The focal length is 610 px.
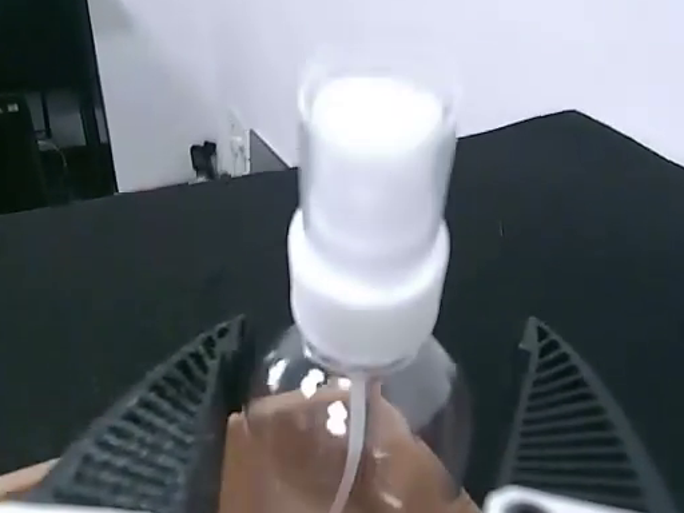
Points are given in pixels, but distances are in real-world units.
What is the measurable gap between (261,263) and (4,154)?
5.242 ft

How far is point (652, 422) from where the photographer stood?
209mm

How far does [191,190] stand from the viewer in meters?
0.316

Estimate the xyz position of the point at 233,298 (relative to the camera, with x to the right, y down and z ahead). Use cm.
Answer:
(-4.6, 1.8, 25.3)

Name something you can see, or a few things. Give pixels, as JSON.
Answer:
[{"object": "capped bottle", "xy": [370, 222]}]

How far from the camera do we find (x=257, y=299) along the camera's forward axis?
0.253 meters

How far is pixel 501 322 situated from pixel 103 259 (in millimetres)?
175

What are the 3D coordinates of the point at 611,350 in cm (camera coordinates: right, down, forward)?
(10.2, 3.6, 23.6)

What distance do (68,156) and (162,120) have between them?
13.32 inches

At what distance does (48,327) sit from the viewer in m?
0.237

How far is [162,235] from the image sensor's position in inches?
11.22

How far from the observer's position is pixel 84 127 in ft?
5.833

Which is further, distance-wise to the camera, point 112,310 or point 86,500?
point 112,310

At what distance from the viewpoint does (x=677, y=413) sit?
0.695ft

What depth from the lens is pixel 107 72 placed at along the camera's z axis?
1.706 meters

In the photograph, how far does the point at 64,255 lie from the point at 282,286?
0.102 metres

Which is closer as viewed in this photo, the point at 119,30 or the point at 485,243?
the point at 485,243

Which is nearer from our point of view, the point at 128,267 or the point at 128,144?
the point at 128,267
